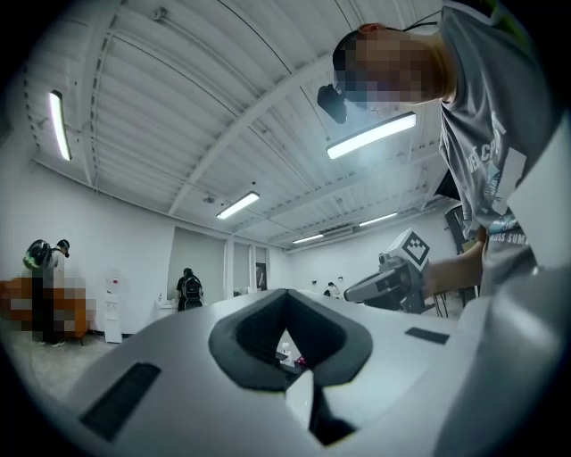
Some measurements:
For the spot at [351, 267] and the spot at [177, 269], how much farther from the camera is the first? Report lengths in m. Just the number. 2.03
